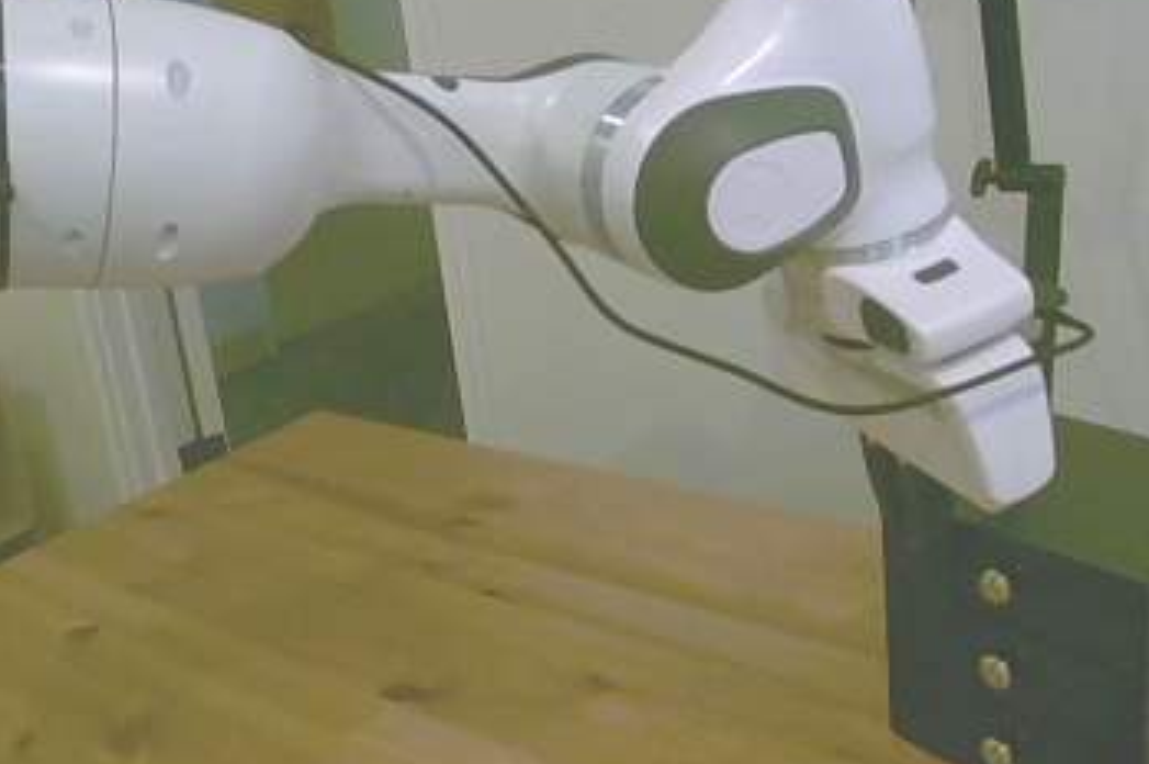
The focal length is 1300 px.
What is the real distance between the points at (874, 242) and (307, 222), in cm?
26.5
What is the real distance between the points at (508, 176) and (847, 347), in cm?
18.7
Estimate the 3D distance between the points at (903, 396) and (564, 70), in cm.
22.9
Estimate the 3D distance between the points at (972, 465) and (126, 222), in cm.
38.6
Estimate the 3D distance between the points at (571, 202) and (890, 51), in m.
0.156
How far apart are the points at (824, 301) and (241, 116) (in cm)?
30.4
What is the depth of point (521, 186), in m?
0.633
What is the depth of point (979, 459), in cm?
57.8
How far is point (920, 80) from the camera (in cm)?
58.5
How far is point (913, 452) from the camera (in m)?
0.640
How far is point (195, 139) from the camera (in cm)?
43.3
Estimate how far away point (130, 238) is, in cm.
43.7
